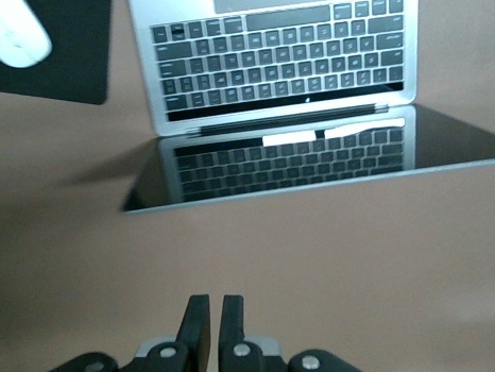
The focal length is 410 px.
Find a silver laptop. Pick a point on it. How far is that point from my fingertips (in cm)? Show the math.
Where the fingertips would meet: at (217, 319), depth ≈ 16.4 cm
Silver laptop: at (276, 18), depth ≈ 43.4 cm
Ahead = object depth − fingertip depth = 43.4 − 16.4 = 27.0 cm
Right of the fingertips ≈ 4.5 cm
Down from the fingertips ≈ -21.6 cm
Distance = √(ahead² + right² + down²) = √(27.0² + 4.5² + (-21.6)²) = 34.9 cm
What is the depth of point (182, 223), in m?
0.51
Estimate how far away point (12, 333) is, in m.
0.55
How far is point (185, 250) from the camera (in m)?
0.53
